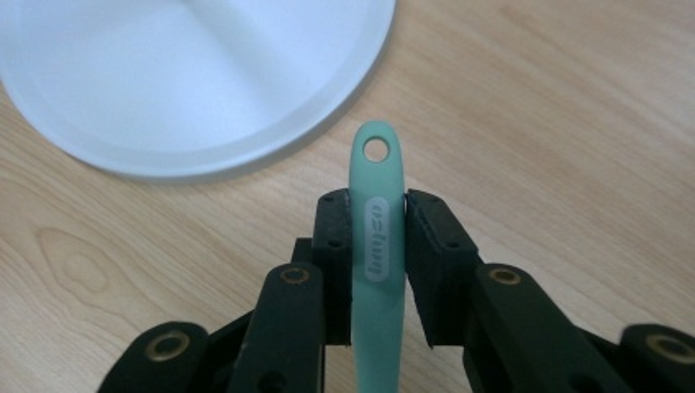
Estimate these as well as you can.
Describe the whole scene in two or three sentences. Two black gripper jaws hold a flat mint-green handle with a hole at its end and a pale label on it. Below is a light wood-grain surface. A smooth, round white object, partly out of view, sits at the upper left.
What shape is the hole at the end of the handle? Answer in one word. Round
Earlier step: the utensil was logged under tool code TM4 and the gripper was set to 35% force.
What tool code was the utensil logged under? The utensil was logged under tool code TM4.
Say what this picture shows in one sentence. A black gripper is holding a mint-green utensil handle above a wooden surface, with a round white object nearby.
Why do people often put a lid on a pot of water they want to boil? To make it boil faster
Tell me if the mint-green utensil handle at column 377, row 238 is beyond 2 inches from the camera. yes
